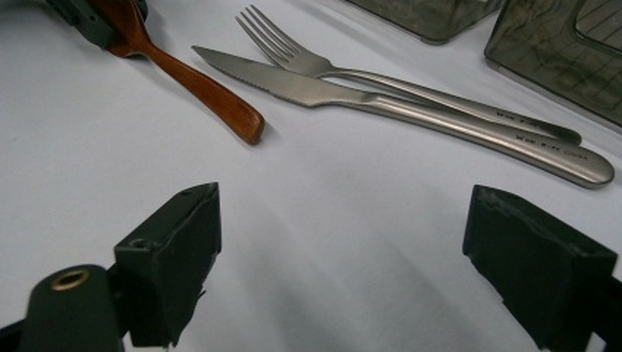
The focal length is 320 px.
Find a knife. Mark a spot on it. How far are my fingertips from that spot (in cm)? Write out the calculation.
Where the fingertips would meet: at (335, 194), depth ≈ 11.2 cm
Knife: at (564, 159), depth ≈ 13.7 cm
Ahead = object depth - fingertip depth = 13.7 - 11.2 = 2.5 cm
Right of the fingertips ≈ 10.1 cm
Down from the fingertips ≈ -1.4 cm
Distance = sqrt(ahead^2 + right^2 + down^2) = sqrt(2.5^2 + 10.1^2 + (-1.4)^2) = 10.5 cm
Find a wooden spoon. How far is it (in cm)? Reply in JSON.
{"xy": [220, 100], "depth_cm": 17.4}
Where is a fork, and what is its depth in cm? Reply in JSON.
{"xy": [291, 55], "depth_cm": 20.2}
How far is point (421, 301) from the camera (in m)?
0.111
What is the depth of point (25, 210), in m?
0.146
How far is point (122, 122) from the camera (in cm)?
17.8
